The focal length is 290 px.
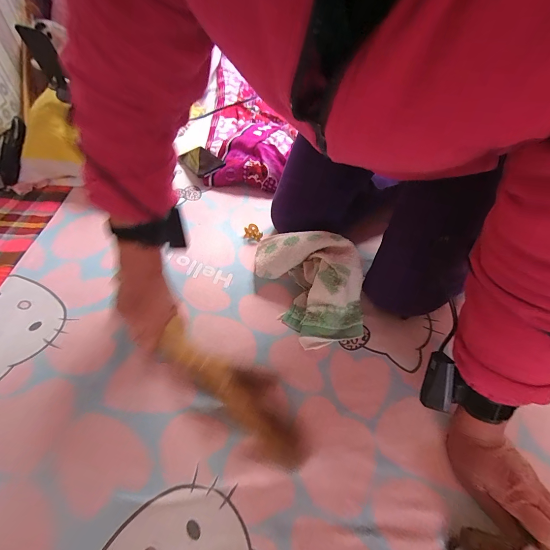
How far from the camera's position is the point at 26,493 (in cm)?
32.6

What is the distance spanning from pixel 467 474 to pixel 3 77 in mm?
1247

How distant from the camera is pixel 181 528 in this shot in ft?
1.050

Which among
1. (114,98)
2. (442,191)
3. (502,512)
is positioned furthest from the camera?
(442,191)

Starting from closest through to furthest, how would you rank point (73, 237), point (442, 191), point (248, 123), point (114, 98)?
point (114, 98)
point (442, 191)
point (73, 237)
point (248, 123)

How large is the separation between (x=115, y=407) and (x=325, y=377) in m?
0.294

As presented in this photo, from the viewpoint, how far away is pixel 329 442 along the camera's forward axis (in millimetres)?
377

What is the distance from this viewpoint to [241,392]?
14.83 inches

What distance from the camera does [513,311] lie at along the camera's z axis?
26.8 cm

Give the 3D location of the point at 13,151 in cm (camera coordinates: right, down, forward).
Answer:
(-56.2, -26.5, 62.1)

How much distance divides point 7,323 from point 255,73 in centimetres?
51.6

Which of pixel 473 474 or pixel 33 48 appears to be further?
pixel 33 48

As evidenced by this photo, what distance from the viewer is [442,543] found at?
1.084ft

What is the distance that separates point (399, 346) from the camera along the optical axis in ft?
1.589

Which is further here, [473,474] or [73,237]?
[73,237]

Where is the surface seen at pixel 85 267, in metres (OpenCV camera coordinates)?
(-0.350, -0.014, 0.534)

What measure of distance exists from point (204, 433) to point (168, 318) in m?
0.164

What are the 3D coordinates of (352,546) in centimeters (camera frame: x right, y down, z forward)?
(8.7, 30.5, 32.4)

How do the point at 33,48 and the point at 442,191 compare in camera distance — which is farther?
the point at 33,48

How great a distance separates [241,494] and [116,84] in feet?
1.518

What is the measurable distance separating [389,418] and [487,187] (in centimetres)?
36.8

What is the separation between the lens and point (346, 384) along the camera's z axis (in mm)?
437

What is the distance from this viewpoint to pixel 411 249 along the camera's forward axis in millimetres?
499
